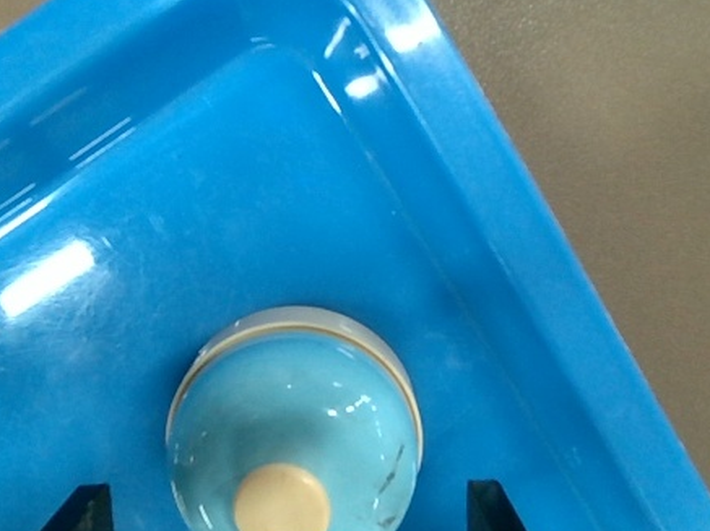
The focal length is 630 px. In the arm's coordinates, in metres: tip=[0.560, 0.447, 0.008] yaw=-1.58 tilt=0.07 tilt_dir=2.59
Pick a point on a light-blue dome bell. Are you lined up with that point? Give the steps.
Light-blue dome bell: pixel (294, 444)
Spot straight below the gripper: (288, 495)
Offset right in the image ~ 0.005 m
Offset up in the image ~ 0.027 m
Image right, in the arm's axes = (cos(yaw), sin(yaw)) = (cos(-1.58), sin(-1.58)) = (-0.009, -1.000)
Image up, in the arm's axes = (-sin(yaw), cos(yaw)) = (1.000, -0.009)
Move = offset right * image right + offset up * image up = 0.005 * (-0.009, -1.000) + 0.027 * (1.000, -0.009) = (0.027, -0.005) m
Goal = tip + move = (0.560, 0.447) + (0.027, -0.005) = (0.587, 0.442) m
Length of the move = sqrt(0.027**2 + (-0.005)**2) = 0.027 m
Lined up (within 0.02 m)? 0.027 >= 0.02, so no
